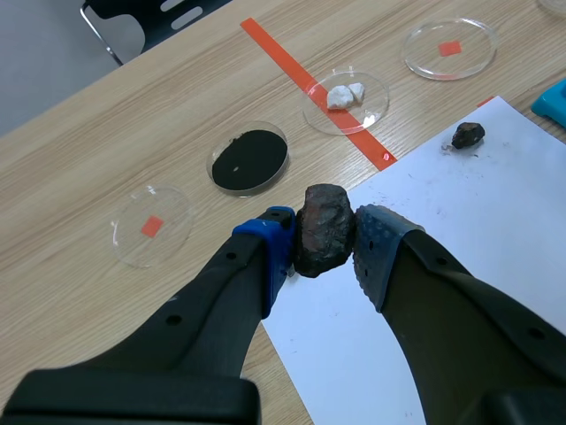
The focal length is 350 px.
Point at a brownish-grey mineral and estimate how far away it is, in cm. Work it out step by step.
Location: (327, 219)
Opposite edges: (322, 272), (329, 184)
Apparent size = √((329 - 322)² + (272 - 184)²) = 88 px
Actual size ≈ 3.7 cm
Depth = focal length · actual size / apparent size = 350 · 3.7 / 88 = 14.7 cm
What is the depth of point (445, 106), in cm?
34.0
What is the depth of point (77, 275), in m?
0.350
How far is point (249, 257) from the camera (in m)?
0.105
